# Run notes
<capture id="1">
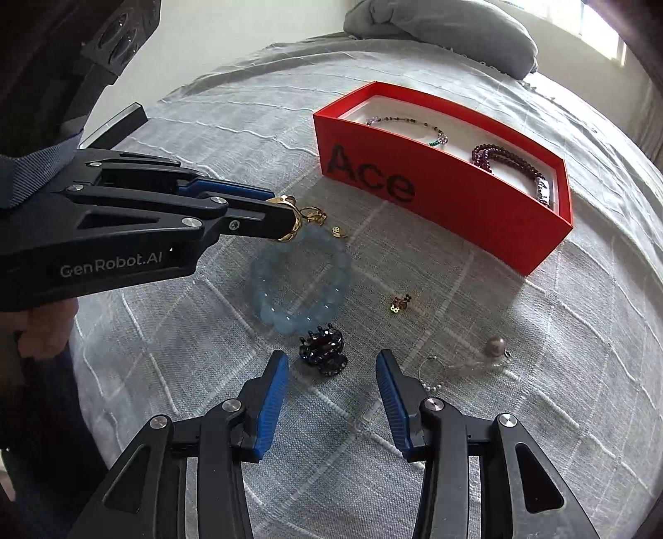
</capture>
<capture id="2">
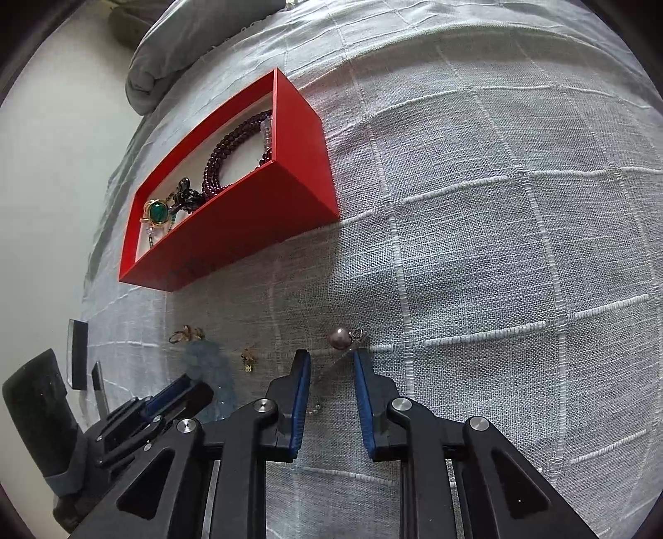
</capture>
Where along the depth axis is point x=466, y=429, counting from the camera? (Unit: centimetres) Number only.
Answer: 6.1
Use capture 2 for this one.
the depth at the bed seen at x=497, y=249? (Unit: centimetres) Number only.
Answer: 9.4
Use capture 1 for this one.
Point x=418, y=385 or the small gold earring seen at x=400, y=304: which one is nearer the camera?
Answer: point x=418, y=385
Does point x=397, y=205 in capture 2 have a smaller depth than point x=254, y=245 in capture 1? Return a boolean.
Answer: True
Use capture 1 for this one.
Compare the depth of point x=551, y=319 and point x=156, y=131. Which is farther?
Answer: point x=156, y=131
